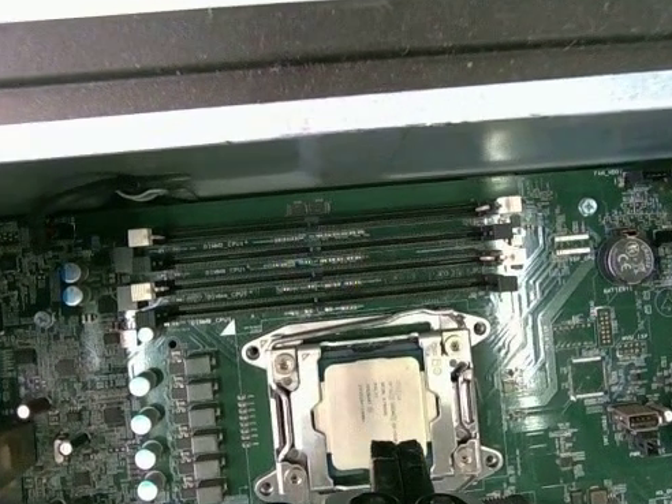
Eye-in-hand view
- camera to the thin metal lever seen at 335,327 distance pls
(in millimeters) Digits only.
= 220
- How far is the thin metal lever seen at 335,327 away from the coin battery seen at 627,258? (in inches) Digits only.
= 4.9
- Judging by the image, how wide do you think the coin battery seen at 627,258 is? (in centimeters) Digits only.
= 2.4
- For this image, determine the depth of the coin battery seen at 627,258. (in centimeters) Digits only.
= 22.6
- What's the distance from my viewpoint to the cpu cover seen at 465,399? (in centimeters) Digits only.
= 22.0
